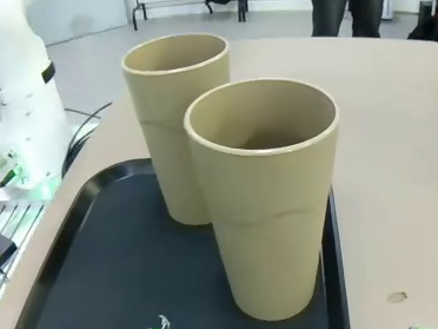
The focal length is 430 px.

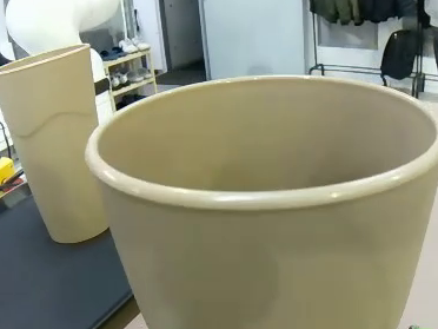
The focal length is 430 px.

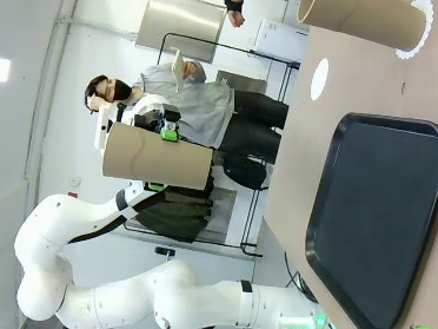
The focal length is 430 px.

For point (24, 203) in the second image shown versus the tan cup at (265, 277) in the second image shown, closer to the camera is the tan cup at (265, 277) in the second image shown.
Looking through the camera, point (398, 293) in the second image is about 8.2 cm away.
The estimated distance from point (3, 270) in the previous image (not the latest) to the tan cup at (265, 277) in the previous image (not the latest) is 34.1 cm.
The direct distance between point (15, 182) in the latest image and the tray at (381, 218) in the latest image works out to 382.8 cm.
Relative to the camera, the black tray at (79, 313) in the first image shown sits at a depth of 33.1 cm.
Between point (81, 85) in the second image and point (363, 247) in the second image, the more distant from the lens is point (81, 85) in the second image.
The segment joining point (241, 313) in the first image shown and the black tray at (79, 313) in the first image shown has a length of 13.7 cm.
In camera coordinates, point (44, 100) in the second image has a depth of 30.0 cm.
